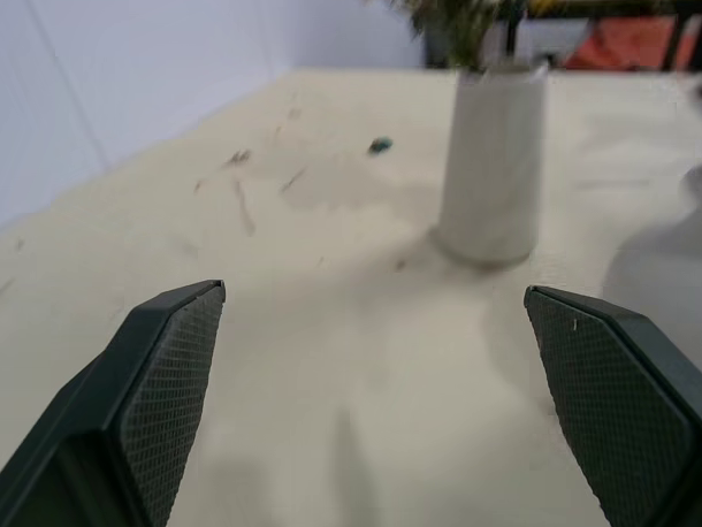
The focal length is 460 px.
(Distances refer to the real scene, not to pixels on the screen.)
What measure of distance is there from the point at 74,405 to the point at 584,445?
8.2 centimetres

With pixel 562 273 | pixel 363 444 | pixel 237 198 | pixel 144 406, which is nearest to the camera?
pixel 144 406

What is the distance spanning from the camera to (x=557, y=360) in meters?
0.09

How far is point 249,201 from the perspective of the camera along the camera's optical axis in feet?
1.74

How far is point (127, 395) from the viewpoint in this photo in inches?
2.40

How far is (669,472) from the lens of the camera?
61mm

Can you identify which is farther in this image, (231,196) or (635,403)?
(231,196)

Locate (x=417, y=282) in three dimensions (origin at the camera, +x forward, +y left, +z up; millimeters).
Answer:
(379, -55, -16)

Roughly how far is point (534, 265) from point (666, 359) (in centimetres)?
32.5

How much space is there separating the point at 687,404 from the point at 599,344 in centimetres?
1.7

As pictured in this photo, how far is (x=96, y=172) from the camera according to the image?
615 millimetres

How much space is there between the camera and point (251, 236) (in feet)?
1.52

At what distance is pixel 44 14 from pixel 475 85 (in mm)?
521

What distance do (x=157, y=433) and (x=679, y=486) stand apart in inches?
2.89

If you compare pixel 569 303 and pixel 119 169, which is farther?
pixel 119 169

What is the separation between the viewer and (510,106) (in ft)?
0.95

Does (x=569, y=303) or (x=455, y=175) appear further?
(x=455, y=175)

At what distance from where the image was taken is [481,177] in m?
0.32

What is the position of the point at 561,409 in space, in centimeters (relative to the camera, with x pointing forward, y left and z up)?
(9.0, -4.2, -2.9)

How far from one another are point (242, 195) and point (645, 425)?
1.721 ft

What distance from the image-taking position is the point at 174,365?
73mm

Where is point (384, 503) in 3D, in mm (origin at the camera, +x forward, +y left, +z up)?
(229, -17, -123)

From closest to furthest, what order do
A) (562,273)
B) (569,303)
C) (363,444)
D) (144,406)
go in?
(144,406)
(569,303)
(363,444)
(562,273)
